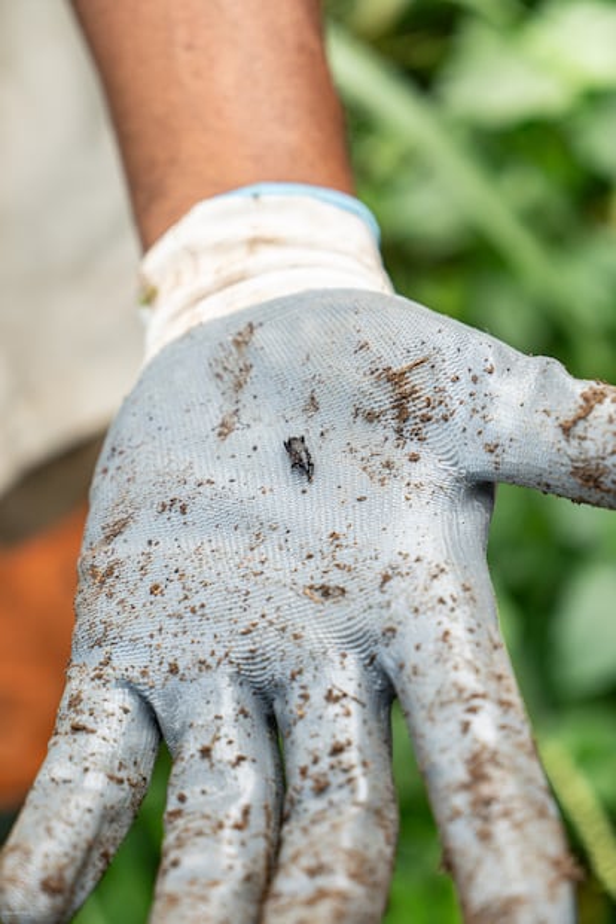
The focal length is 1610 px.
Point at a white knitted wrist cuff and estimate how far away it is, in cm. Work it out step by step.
Position in the image: (255, 256)
Endpoints: (145, 289), (374, 226)
Apparent span = √((374 - 145)² + (289 - 226)²) = 238 px
Physical span ≈ 7.8 cm
Distance = focal length × physical span / apparent span = 1610 × 7.8 / 238 = 52.8 cm
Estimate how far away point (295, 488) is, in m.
0.468
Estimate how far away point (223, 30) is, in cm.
55.4
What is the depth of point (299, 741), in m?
0.435
